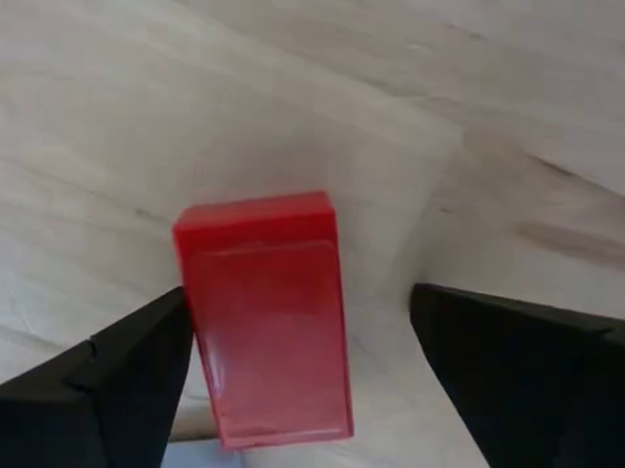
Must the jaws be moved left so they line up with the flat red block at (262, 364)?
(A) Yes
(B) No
(A) Yes
